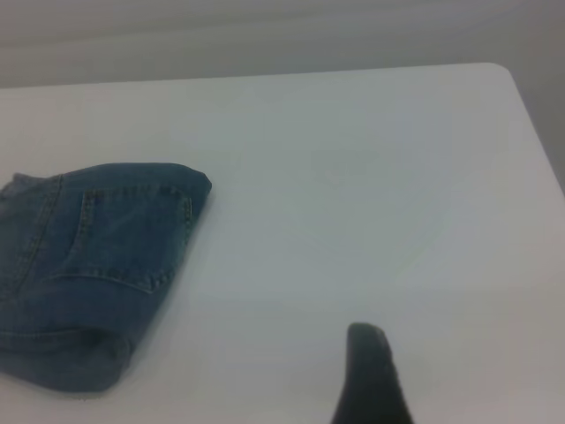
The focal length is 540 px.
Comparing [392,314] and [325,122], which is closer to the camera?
[392,314]

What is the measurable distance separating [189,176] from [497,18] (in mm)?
486

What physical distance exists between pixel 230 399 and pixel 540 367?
26.1cm

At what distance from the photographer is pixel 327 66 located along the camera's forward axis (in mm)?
812

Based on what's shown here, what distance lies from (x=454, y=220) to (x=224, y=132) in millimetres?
302

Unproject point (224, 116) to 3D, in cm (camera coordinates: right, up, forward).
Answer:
(-7.0, 13.3, 70.9)

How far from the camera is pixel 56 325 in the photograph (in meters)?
0.447

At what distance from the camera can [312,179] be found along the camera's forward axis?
620 millimetres

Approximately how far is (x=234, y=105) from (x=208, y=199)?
0.170 metres

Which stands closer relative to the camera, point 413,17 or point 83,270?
point 83,270

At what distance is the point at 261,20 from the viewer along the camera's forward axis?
0.757m

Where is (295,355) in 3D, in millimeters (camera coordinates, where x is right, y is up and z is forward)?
(15, -124, 482)

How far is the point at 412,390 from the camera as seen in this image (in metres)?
0.448

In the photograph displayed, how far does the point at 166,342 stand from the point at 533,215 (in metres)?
0.388

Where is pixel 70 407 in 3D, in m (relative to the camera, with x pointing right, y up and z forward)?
(-0.179, -0.164, 0.467)

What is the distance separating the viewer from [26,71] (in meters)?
0.836

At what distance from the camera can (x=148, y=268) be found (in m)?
0.497

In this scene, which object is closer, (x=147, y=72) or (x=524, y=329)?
(x=524, y=329)

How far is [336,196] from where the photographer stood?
1.967 feet

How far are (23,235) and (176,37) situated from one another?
1.271ft

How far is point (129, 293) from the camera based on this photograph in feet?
1.550
